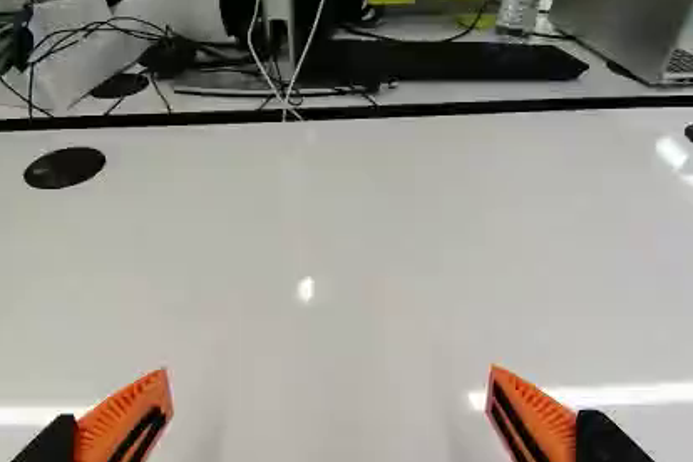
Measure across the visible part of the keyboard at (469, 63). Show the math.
Real size ≈ 42.9 cm
Edges: (305, 63), (585, 63)
Size in the image = 585 - 305 = 280 px
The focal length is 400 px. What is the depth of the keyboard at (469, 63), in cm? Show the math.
Depth = focal length × real size / size in the image = 400 × 42.9 / 280 = 61.3 cm
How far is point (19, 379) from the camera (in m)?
0.284
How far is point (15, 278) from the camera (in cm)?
34.8
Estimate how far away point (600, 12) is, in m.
0.653
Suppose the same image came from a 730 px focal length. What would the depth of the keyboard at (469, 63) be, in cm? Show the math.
Depth = focal length × real size / size in the image = 730 × 42.9 / 280 = 111.8 cm
